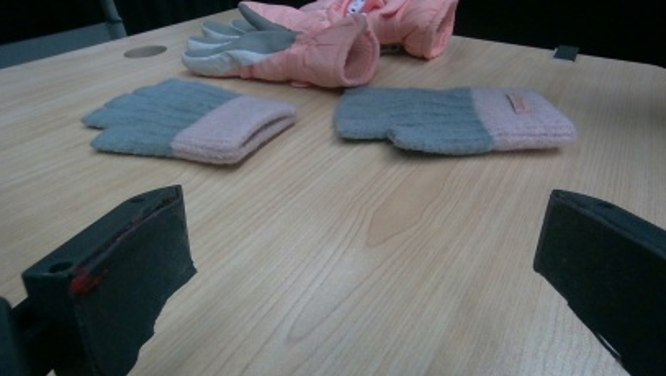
Which is closer to where the photo was taken from, the point at column 513, row 355 or the point at column 285, row 64?
The point at column 513, row 355

Determine whether the point at column 416, row 40 is positioned at a distance of less than 67 centimeters from the camera. Return a boolean.
True

Say how far the point at column 285, row 64 is from the point at column 197, row 103. (in centimetres)
About 8.5 centimeters

Say the depth of the point at column 537, row 36. (in centimetres)
About 45.0 centimeters

What distance is the point at column 647, row 108 from the camera at? (in centimetres)
About 28.4 centimeters

ok so the point at column 197, row 103 and the point at column 549, row 111, which one is further away from the camera in this shot
The point at column 197, row 103

What's the 3D distance the point at column 537, row 36 to the point at column 647, row 108? (in centimetres)
About 21.1 centimeters

